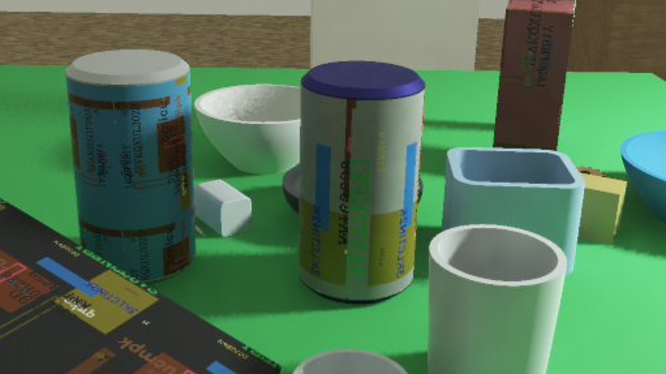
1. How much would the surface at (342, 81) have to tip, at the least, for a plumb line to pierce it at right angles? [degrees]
about 2°
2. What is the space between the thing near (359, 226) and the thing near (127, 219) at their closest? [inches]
about 2.5 inches
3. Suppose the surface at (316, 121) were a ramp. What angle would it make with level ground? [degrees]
about 90°
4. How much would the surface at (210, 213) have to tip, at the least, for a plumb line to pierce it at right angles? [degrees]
about 90°
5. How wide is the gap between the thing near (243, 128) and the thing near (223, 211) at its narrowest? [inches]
about 1.8 inches
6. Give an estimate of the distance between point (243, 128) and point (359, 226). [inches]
about 7.3 inches
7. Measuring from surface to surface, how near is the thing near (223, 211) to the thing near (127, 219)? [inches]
about 0.9 inches
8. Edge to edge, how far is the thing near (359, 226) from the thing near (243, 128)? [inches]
about 4.4 inches
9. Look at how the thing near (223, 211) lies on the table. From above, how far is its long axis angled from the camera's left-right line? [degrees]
about 55°
